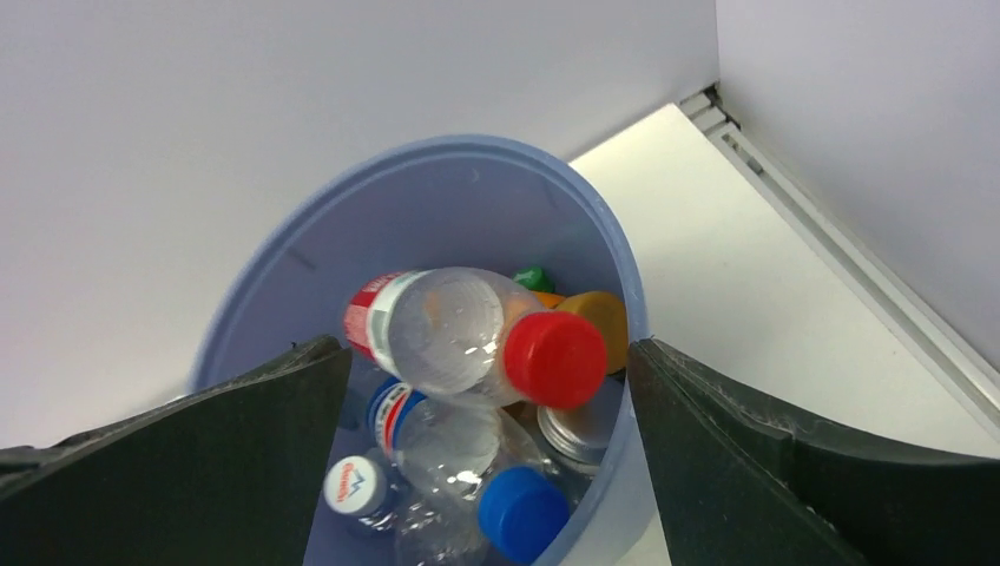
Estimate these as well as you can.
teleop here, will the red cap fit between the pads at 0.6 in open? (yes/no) no
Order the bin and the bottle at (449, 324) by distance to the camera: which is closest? I'd say the bottle.
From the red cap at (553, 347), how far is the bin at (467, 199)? The distance is about 6.2 in.
